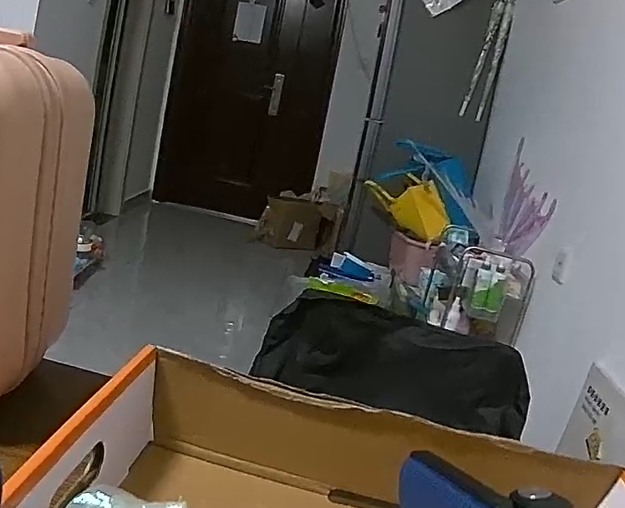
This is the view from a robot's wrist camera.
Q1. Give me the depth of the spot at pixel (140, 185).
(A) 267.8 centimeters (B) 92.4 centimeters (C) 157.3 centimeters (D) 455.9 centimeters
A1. D

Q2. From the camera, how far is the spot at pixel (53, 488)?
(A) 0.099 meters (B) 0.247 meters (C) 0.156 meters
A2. B

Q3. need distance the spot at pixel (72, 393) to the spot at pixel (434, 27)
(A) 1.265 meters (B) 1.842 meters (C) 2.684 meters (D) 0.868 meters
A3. C

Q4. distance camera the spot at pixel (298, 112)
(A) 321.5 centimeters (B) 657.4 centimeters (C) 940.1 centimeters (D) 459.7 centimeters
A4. D

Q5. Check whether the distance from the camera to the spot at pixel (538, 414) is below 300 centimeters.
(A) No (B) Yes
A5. B

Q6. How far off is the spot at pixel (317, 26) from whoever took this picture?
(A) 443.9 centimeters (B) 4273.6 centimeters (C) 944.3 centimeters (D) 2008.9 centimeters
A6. A

